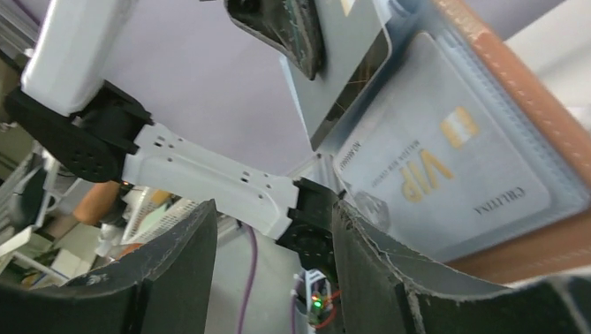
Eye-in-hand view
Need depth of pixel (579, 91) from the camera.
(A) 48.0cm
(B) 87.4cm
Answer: A
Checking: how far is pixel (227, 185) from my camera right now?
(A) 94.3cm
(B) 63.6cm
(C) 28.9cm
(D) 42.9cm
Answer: D
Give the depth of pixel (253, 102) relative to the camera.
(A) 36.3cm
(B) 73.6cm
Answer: B
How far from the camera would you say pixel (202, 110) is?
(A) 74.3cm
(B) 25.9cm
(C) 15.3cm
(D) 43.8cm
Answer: A
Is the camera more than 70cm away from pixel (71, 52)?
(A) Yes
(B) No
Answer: B
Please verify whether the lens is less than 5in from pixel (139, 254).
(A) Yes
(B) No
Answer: A
